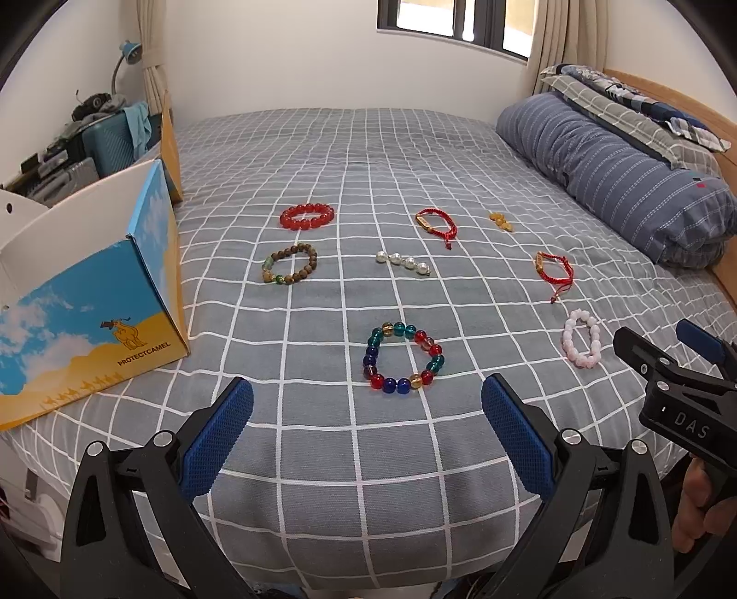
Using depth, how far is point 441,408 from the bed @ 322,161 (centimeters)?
59.2 centimeters.

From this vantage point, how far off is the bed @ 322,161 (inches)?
23.3 inches.

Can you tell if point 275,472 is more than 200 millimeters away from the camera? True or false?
False.

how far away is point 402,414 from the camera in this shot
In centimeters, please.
17.6 centimeters.

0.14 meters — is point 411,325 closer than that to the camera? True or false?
False.

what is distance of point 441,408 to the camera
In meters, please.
0.178 meters.

